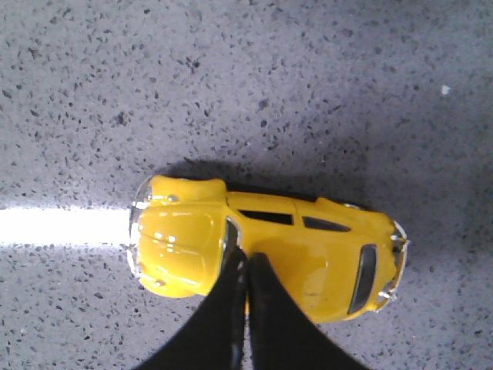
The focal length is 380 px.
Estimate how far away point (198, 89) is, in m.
0.159
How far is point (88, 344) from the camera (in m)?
0.172
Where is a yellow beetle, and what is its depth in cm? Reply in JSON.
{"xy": [336, 254], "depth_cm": 13.2}
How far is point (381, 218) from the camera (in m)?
0.148
